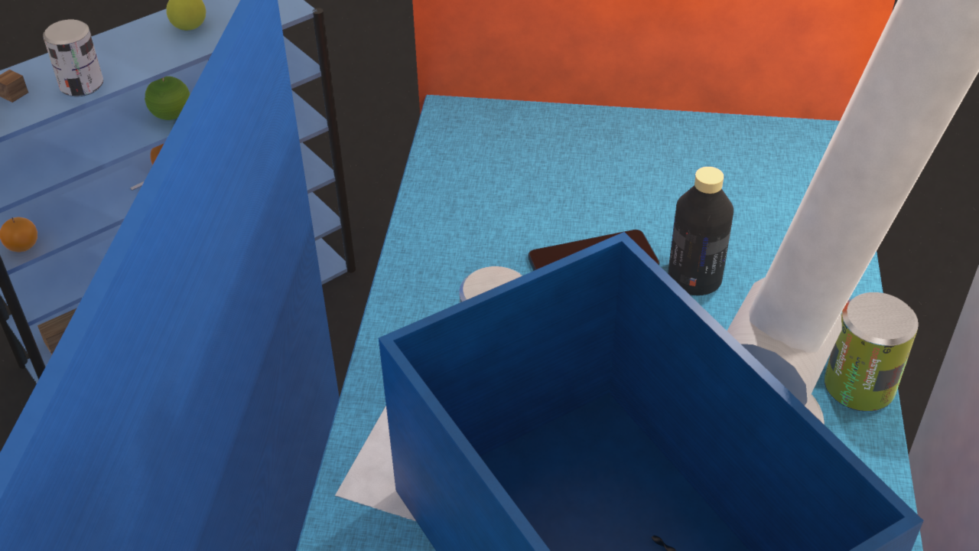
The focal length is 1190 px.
| camera depth of the can @ (870, 351) | 1182 millimetres |
| closer: point (605, 83) or the bottle @ (701, 234) | The bottle @ (701, 234) |
| distance between the bottle @ (701, 234) and the can @ (870, 351) | 228 millimetres |
| depth at point (909, 489) | 1175 millimetres |
| point (648, 358) observed depth | 1157 millimetres |
| point (408, 458) depth value | 1092 millimetres |
| point (785, 260) depth | 1029 millimetres |
